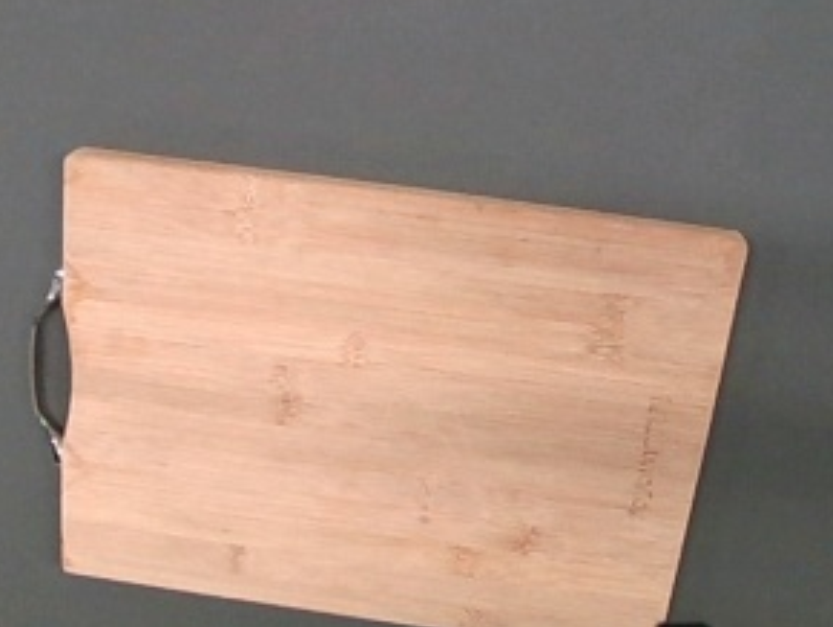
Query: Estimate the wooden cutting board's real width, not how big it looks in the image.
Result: 322 mm
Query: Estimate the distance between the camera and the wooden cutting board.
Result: 563 mm
